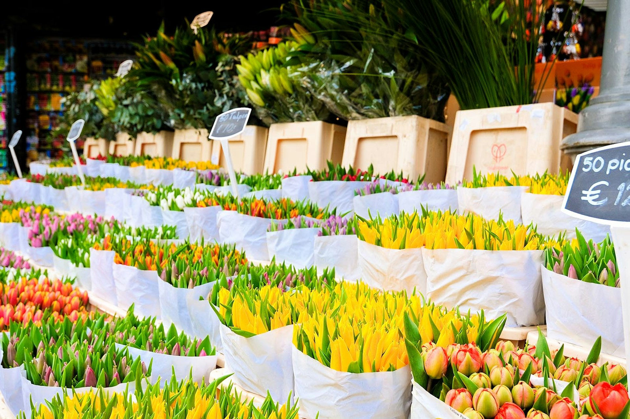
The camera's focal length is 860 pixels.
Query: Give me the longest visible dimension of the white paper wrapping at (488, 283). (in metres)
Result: My estimate is 0.29 m.
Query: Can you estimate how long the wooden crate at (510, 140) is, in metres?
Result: Around 0.49 m long.
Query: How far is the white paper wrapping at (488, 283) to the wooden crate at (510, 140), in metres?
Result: Around 1.30 m, point to point.
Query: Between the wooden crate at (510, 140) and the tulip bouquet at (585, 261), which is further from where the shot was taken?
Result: The more distant is the wooden crate.
